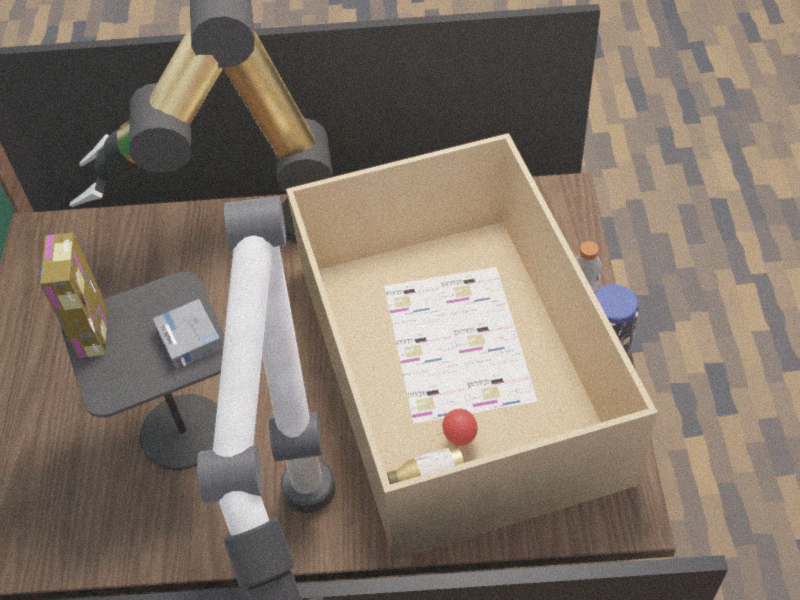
camera depth of the box near (74, 294):
1.4 m
camera depth of pixel (322, 317):
1.7 m
camera depth of pixel (775, 87):
3.4 m
camera depth of pixel (115, 250):
2.0 m
